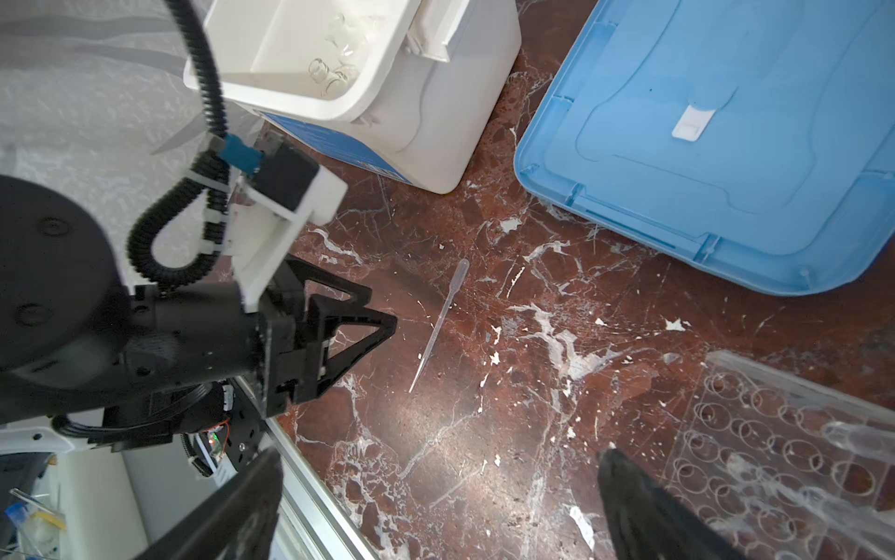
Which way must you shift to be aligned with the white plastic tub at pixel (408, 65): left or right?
The white plastic tub at pixel (408, 65)? left.
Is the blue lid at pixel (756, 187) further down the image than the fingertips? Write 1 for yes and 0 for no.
0.
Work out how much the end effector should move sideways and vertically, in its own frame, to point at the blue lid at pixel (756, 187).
It's 23 cm right and 4 cm up in the gripper's frame.
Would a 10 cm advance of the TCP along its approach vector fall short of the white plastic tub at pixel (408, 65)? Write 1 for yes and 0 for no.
1
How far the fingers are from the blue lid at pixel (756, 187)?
roughly 29 cm
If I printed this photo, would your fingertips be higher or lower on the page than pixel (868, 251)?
In the photo, the fingertips appear lower than pixel (868, 251).
